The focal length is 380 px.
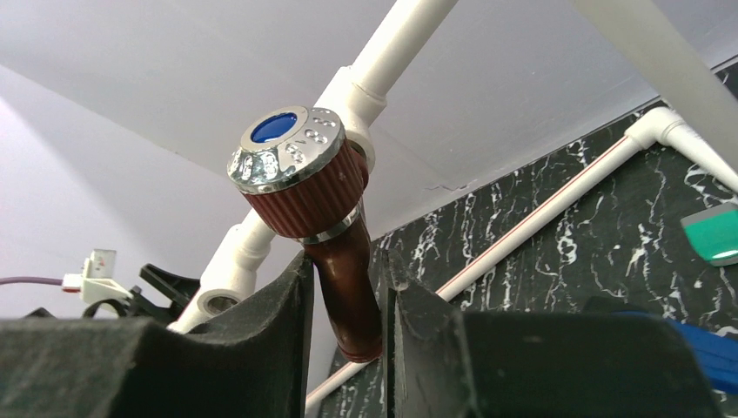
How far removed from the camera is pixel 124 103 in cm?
76.1

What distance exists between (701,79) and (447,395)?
0.243 m

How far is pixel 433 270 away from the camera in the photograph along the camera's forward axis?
71.0 centimetres

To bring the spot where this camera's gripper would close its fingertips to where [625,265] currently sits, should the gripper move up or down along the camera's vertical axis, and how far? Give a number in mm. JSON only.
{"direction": "down", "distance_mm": 42}

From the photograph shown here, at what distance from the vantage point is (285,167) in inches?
3.92

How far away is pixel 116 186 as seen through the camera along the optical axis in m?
0.780

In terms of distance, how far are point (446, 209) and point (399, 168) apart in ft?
0.420

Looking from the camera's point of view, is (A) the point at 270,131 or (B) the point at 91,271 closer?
(A) the point at 270,131

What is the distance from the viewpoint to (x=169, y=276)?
426 millimetres

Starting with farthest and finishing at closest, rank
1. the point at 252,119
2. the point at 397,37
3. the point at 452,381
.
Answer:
the point at 252,119, the point at 397,37, the point at 452,381

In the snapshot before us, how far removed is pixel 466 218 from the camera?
70.5 centimetres

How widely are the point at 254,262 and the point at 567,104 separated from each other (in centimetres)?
50.2

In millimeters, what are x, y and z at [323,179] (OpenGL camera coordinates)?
(-13, 9, -103)

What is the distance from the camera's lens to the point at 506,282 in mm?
553

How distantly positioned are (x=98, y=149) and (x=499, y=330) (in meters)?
0.961

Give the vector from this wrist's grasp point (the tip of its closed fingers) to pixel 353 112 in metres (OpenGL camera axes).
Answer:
(-0.001, 0.071, -0.054)

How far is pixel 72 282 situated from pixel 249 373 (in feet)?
1.555

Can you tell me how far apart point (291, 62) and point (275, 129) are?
0.543 meters

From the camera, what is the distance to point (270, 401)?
68mm

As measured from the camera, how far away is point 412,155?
71.4 centimetres

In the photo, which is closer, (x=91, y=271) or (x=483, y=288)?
(x=91, y=271)

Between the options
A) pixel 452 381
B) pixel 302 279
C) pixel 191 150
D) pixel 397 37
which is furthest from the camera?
pixel 191 150

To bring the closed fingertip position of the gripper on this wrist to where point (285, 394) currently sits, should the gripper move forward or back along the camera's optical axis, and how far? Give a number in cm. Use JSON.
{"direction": "back", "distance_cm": 7.0}

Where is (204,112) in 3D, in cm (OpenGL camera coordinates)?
(-32.4, 19.7, -73.7)

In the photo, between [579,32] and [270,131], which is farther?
[579,32]

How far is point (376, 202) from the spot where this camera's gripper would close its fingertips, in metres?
0.724

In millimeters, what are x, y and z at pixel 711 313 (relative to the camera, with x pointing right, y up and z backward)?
(312, -92, -340)
